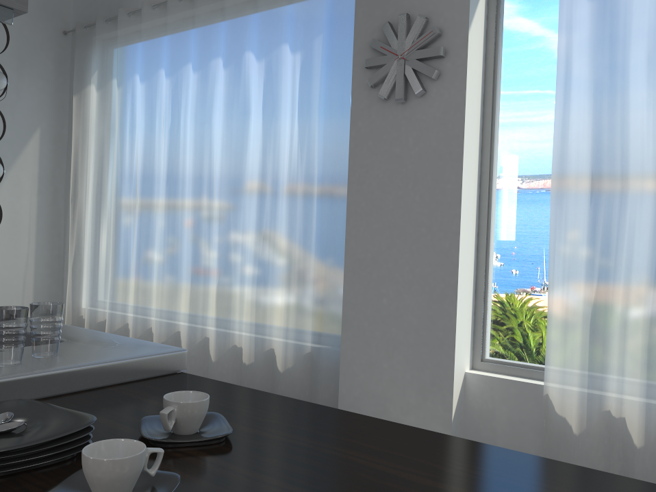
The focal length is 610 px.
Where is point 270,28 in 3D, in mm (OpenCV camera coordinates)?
(-402, -1511, 4215)

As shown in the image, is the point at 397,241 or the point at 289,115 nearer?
the point at 397,241

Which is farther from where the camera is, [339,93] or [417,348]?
[339,93]

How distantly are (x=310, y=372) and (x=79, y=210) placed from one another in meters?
2.87

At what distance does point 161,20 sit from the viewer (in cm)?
496

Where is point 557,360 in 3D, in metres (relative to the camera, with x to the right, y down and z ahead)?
(1.16, 0.58, 3.08)

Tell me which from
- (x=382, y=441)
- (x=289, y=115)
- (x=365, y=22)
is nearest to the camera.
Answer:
(x=382, y=441)

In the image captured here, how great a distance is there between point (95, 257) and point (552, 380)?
395 centimetres

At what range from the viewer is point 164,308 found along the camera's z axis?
15.8ft

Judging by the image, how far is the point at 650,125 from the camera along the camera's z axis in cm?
283

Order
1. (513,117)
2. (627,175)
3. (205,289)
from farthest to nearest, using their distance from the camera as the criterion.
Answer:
(205,289) > (513,117) > (627,175)

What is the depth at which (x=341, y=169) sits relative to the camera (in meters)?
3.85

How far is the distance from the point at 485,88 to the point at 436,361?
5.19 ft

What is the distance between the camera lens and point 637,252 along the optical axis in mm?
2872

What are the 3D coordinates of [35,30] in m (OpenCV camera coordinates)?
(-2.66, -1.96, 5.51)

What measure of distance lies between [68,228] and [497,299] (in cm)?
403

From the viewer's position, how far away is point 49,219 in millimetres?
5685

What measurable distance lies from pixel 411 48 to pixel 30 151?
381 centimetres

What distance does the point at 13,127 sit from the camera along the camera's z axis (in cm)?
538

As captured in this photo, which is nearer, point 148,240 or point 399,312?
point 399,312

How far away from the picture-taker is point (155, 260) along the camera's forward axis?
493 centimetres

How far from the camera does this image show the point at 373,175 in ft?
11.9

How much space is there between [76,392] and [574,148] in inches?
103
